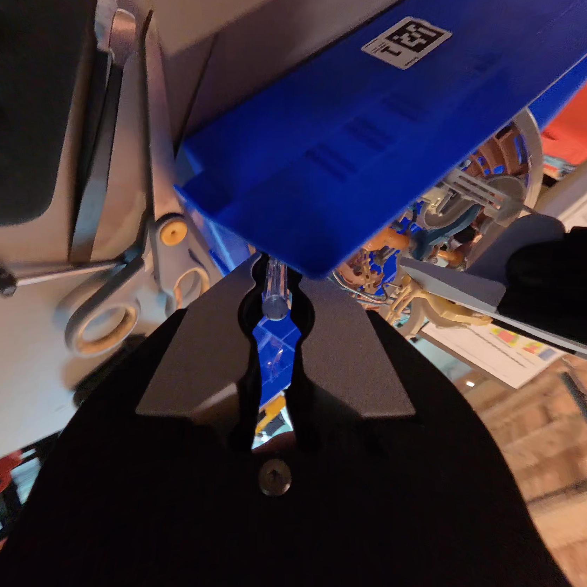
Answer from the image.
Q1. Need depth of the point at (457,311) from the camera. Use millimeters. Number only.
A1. 183

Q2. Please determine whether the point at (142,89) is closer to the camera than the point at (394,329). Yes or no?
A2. no

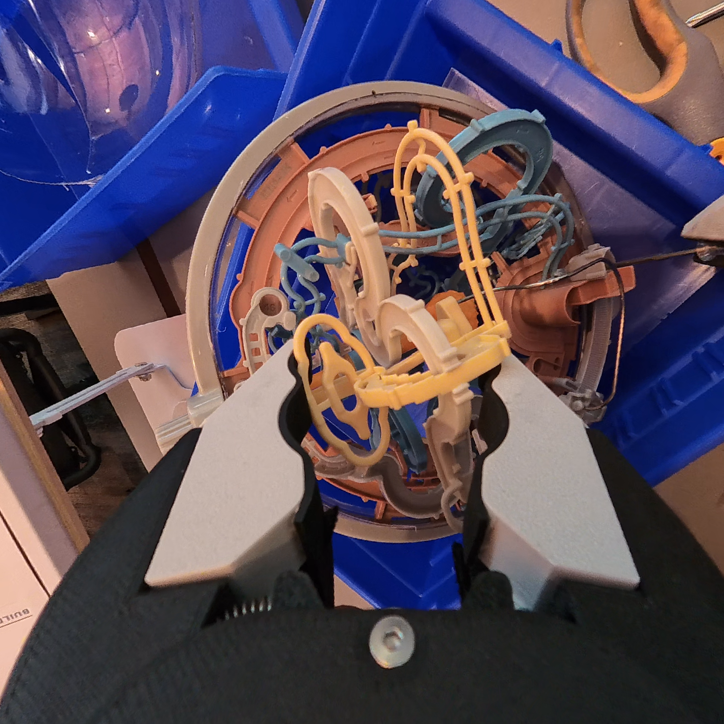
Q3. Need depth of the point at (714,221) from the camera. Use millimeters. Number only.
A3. 126

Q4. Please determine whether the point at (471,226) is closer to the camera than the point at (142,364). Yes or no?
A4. yes

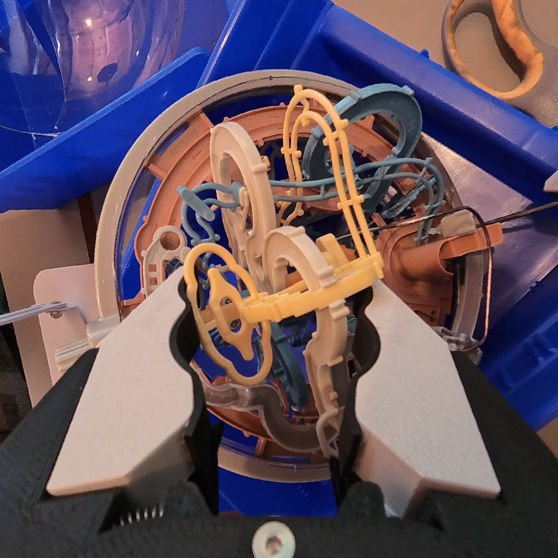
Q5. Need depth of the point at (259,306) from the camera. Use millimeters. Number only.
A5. 102

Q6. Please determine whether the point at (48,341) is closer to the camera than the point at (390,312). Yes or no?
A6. no

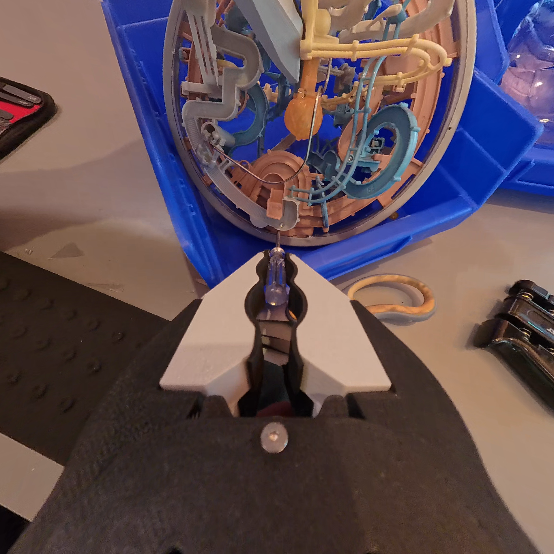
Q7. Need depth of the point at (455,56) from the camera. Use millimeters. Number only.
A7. 150

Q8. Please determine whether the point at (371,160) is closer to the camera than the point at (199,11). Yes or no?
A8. no

